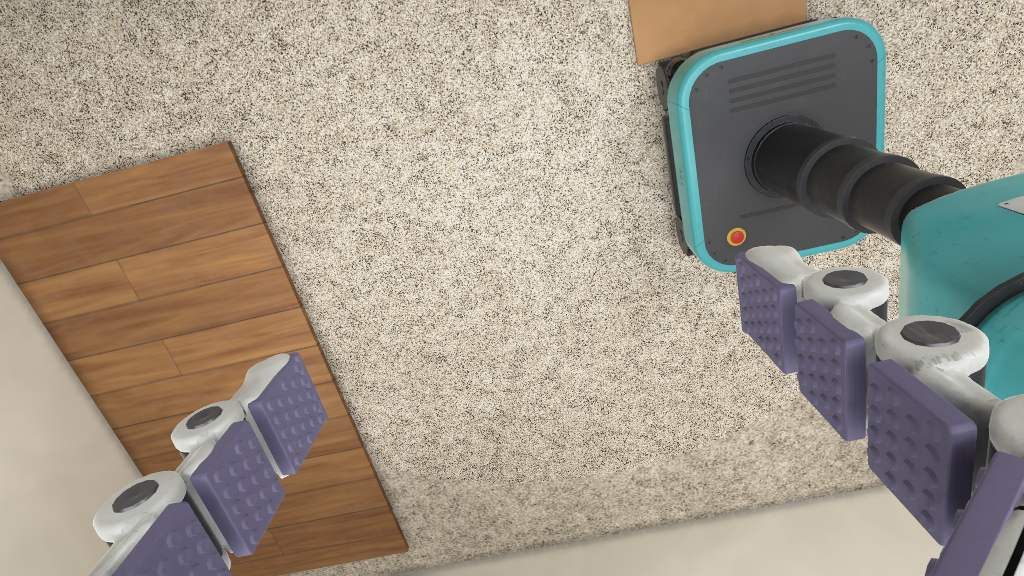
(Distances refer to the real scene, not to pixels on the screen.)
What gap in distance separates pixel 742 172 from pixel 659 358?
2.331ft

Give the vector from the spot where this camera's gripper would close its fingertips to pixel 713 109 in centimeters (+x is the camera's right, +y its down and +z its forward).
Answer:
(46.7, -42.9, 114.2)

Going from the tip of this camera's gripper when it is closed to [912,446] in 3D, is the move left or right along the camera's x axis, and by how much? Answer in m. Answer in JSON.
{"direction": "right", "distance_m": 0.057}

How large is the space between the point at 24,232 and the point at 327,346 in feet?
3.020

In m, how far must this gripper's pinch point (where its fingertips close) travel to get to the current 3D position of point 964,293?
0.609

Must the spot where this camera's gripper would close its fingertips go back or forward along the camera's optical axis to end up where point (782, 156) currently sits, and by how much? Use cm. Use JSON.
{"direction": "forward", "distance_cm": 104.7}

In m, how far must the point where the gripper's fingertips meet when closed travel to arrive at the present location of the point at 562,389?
1.772

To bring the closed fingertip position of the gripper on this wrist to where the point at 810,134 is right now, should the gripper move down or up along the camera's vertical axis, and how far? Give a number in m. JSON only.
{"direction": "up", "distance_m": 0.338}

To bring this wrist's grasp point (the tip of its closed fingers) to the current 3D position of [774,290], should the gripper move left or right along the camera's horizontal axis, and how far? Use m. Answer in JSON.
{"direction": "right", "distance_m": 0.055}

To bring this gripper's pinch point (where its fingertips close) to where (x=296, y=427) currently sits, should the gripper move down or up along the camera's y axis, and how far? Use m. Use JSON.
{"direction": "down", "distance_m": 0.021}

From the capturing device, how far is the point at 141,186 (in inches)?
62.05

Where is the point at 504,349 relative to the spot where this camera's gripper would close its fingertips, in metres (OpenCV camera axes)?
(-0.026, 0.188, 1.670)

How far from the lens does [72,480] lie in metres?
1.731

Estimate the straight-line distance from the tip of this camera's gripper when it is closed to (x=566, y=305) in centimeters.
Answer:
161.6

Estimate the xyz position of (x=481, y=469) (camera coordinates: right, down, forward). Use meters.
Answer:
(-0.111, 0.661, 2.019)

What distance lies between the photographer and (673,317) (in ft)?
5.819

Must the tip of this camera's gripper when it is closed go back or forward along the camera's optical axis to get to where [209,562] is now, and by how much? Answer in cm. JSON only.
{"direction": "back", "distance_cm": 4.7}

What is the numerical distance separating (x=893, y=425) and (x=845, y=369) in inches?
0.56

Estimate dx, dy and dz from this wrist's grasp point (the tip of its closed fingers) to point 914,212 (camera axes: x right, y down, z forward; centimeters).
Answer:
(50.0, -10.8, 54.2)

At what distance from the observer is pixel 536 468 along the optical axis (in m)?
2.017
